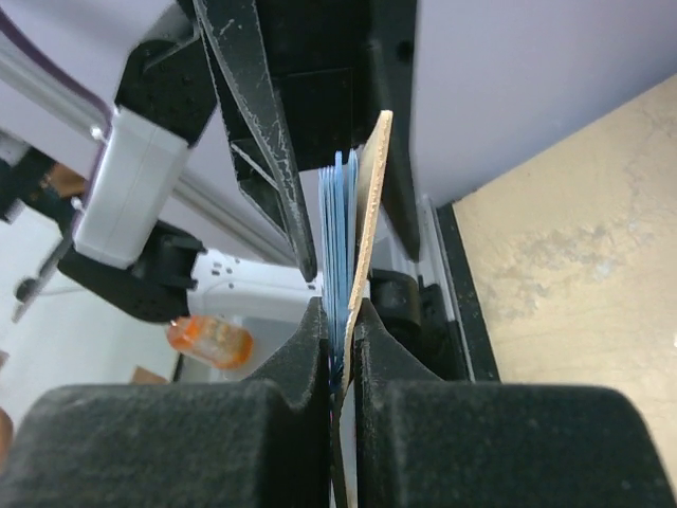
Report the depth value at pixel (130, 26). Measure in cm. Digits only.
53.5
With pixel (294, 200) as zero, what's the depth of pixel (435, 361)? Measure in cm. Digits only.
38.3
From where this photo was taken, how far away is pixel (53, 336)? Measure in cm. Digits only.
238.0
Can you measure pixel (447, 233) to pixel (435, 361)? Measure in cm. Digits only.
22.8
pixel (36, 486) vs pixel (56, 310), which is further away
pixel (56, 310)
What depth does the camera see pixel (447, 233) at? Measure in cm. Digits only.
67.4
